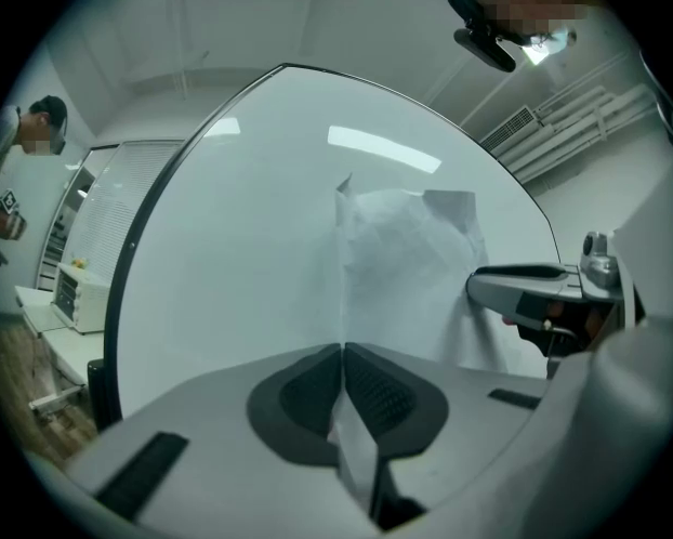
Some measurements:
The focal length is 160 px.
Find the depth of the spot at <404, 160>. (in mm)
174 millimeters from the camera.

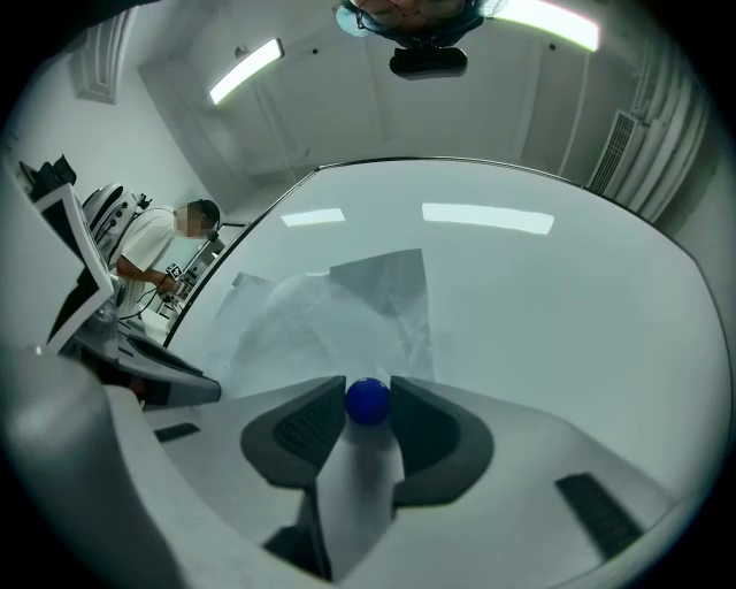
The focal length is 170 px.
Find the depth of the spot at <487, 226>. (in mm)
164 millimeters from the camera.

